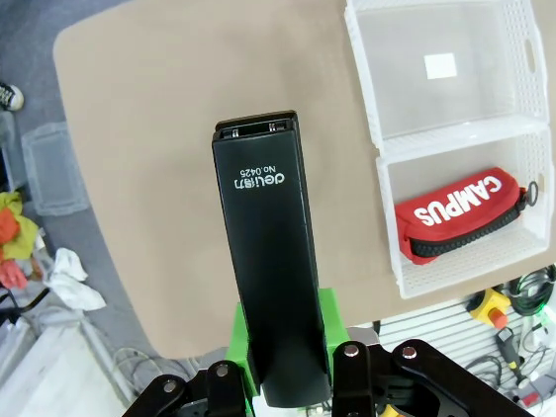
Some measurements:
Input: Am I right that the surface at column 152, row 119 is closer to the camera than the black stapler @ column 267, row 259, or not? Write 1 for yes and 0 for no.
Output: 0
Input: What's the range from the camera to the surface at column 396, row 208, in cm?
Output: Its depth is about 51.1 cm.
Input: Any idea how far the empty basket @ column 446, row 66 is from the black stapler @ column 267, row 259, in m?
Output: Around 0.487 m.
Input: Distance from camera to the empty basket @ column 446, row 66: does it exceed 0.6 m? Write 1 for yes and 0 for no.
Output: 0
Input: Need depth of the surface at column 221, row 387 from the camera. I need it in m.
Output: It's about 0.095 m away.
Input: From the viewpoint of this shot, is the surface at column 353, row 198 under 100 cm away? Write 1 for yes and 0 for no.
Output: 1
